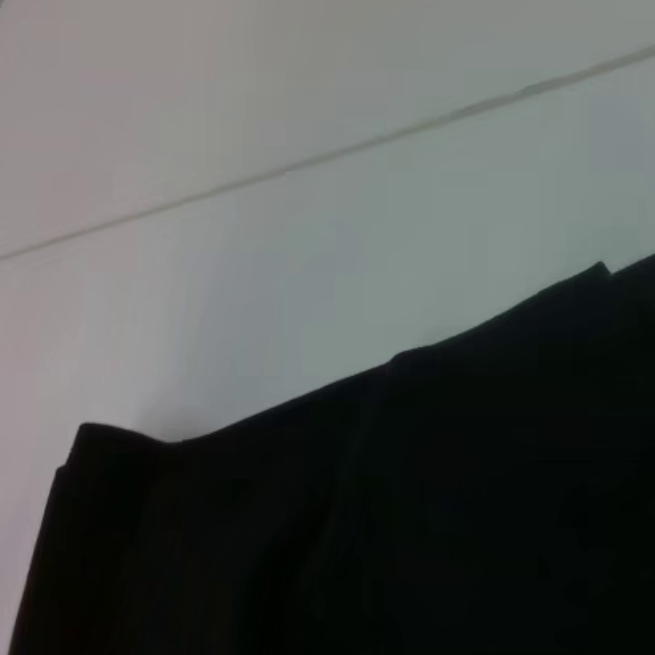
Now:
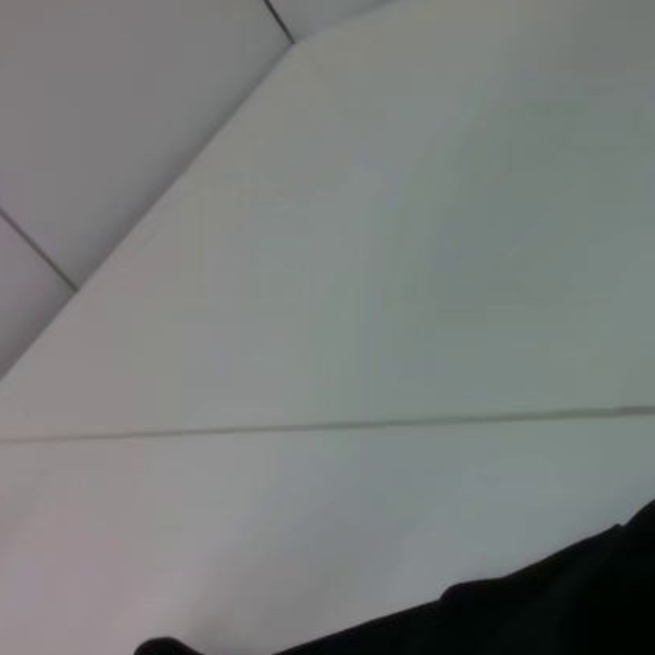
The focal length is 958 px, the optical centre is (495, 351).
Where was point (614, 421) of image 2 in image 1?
[519, 105]
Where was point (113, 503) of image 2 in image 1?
[20, 322]
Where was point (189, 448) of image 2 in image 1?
[84, 248]
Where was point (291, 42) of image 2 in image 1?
out of view
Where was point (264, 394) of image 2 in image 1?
[148, 174]
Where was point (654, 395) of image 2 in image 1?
[558, 66]
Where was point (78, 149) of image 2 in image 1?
out of view
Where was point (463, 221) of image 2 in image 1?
out of view
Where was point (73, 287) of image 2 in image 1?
out of view
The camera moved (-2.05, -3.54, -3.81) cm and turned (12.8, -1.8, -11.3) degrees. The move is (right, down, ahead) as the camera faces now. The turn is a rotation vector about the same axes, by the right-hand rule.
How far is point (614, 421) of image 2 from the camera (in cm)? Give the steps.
Same point in image 1: (519, 105)
Lens distortion: small
Corrected for the turn = (519, 105) rotated by (-12.8, 1.8, 11.3) degrees = (574, 335)
Parallax in y = 335 − 421 = -86 px
Pixels from centre = 335 − 351 = -16 px
Depth = (focal length × move down − pixels from centre × move ahead) ÷ parallax = (958 × (-3.54) − (-16) × (-3.81)) ÷ (-86) = (-3391.32 − 60.96) ÷ (-86) = -3452.28 ÷ (-86) = 40.1 cm
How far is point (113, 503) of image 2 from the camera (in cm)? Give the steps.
Same point in image 1: (20, 322)
Lens distortion: small
Corrected for the turn = (20, 322) rotated by (-12.8, 1.8, 11.3) degrees = (47, 446)
Parallax in x = 47 − 113 = -66 px
Pixels from centre = 47 − 495 = -448 px
Depth = (focal length × move right − pixels from centre × move ahead) ÷ parallax = (958 × (-2.05) − (-448) × (-3.81)) ÷ (-66) = (-1963.9 − 1706.88) ÷ (-66) = -3670.78 ÷ (-66) = 55.6 cm
